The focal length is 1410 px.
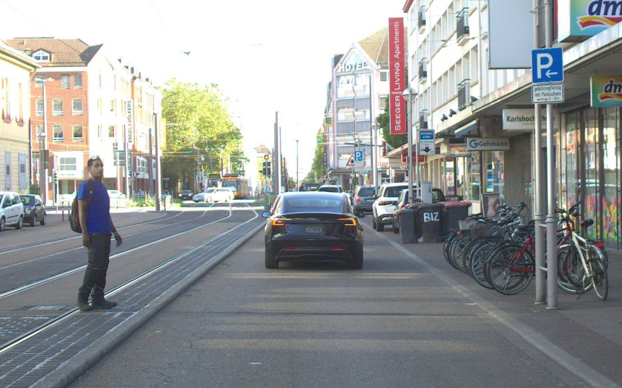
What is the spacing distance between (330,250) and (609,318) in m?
9.56

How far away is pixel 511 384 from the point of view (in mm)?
11310

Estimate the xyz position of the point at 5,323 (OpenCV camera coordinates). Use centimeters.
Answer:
(-339, 144, 1568)

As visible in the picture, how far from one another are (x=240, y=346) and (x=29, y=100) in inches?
2690

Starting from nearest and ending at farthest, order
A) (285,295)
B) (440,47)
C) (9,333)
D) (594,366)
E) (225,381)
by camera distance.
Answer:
(225,381), (594,366), (9,333), (285,295), (440,47)

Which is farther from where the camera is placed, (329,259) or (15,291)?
(329,259)

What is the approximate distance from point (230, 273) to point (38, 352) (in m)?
12.5

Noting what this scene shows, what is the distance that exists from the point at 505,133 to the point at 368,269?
18.8m

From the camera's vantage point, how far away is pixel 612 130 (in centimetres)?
3038

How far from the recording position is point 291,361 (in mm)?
12580

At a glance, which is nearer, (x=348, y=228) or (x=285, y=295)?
(x=285, y=295)

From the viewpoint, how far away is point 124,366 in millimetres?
12122

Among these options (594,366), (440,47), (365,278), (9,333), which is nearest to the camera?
(594,366)

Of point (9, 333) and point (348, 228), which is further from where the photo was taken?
point (348, 228)

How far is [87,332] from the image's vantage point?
48.1 feet

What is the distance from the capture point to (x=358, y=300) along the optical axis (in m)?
19.5

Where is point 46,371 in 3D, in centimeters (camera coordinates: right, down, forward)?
(-213, 143, 1137)

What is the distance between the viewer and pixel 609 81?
25170 millimetres

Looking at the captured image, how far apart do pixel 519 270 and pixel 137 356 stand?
8.07 metres

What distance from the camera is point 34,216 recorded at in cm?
6049

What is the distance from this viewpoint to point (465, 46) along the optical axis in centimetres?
6264

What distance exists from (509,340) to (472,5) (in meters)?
45.2

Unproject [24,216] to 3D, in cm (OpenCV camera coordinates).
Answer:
(-1200, 95, 5923)
